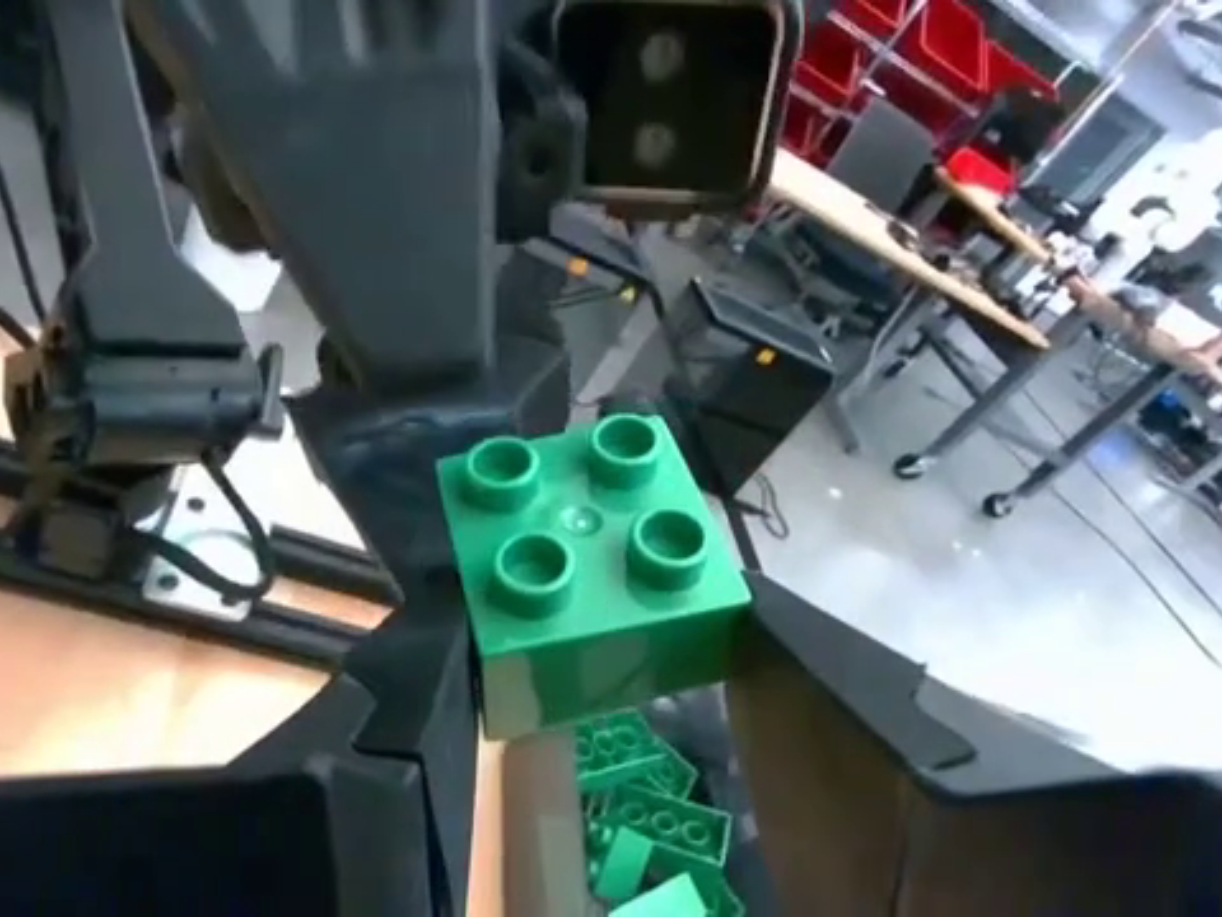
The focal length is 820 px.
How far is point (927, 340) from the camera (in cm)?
359.7
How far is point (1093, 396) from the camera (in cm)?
380.0
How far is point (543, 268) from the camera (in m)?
1.965
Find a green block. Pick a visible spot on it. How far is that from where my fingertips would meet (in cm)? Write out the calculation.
Where the fingertips would meet: at (611, 600), depth ≈ 10.9 cm
Green block: at (586, 574), depth ≈ 9.2 cm
Forward = object depth - fingertip depth = 9.2 - 10.9 = -1.7 cm
Right of the fingertips ≈ -0.4 cm
Down from the fingertips ≈ -0.6 cm
Distance = √(forward² + right² + down²) = √((-1.7)² + (-0.4)² + (-0.6)²) = 1.8 cm
